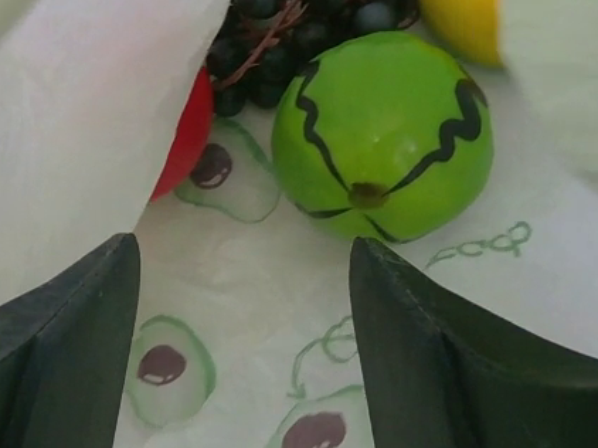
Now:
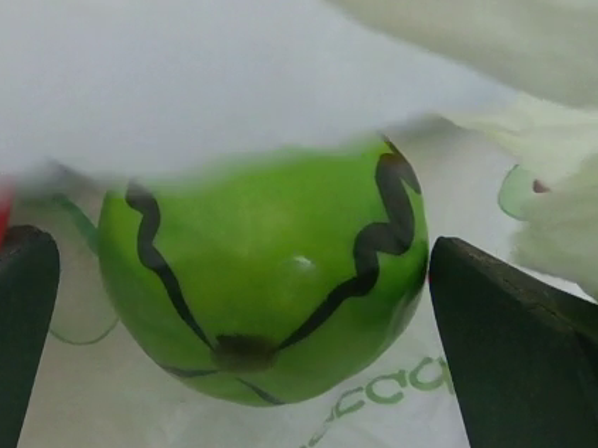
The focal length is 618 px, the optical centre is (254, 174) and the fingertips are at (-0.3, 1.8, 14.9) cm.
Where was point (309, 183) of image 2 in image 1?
[412, 94]
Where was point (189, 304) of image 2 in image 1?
[335, 163]
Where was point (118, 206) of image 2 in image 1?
[289, 108]
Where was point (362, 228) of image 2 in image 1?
[443, 121]
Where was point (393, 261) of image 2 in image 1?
[466, 144]
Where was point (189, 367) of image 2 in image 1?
[331, 208]
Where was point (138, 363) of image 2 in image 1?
[295, 223]
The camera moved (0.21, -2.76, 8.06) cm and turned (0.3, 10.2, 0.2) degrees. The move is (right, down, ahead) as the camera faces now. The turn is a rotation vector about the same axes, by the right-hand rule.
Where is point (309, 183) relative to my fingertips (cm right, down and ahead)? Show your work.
In image 1: (412, 94)
Lens distortion: small
With the camera's turn undone = (412, 94) rotated by (-0.3, -10.2, -0.2) degrees = (298, 99)
Shift in y = 99 − 183 = -84 px
Pixels from centre = 99 − 174 = -75 px
Depth = (focal length × move down − pixels from centre × move ahead) / shift = (618 × (-2.76) − (-75) × 8.06) / (-84) = (-1705.68 − (-604.5)) / (-84) = -1101.18 / (-84) = 13.1 cm
Right of the camera = (x − centre x) × depth / focal length = (309 − 254) × 13.1 / 618 = 1.2 cm
Down from the camera = (y − centre y) × depth / focal length = (183 − 174) × 13.1 / 618 = 0.2 cm
Offset = (right, down, depth) − fingertips = (1.2, 0.2, 13.1) − (-0.3, 1.8, 14.9) = (1.5, -1.6, -1.8) cm
Would the fingertips close on that exact spot? no
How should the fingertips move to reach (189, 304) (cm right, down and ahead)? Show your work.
In image 1: (335, 163)
Lens distortion: small
With the camera's turn undone = (335, 163) rotated by (-0.3, -10.2, -0.2) degrees = (224, 166)
Shift in y = 166 − 304 = -138 px
Pixels from centre = 166 − 174 = -8 px
Depth = (focal length × move down − pixels from centre × move ahead) / shift = (618 × (-2.76) − (-8) × 8.06) / (-138) = (-1705.68 − (-64.48)) / (-138) = -1641.2 / (-138) = 11.9 cm
Right of the camera = (x − centre x) × depth / focal length = (189 − 254) × 11.9 / 618 = -1.3 cm
Down from the camera = (y − centre y) × depth / focal length = (304 − 174) × 11.9 / 618 = 2.5 cm
Offset = (right, down, depth) − fingertips = (-1.3, 2.5, 11.9) − (-0.3, 1.8, 14.9) = (-1.0, 0.7, -3.0) cm
Would the fingertips close on that exact spot? maybe
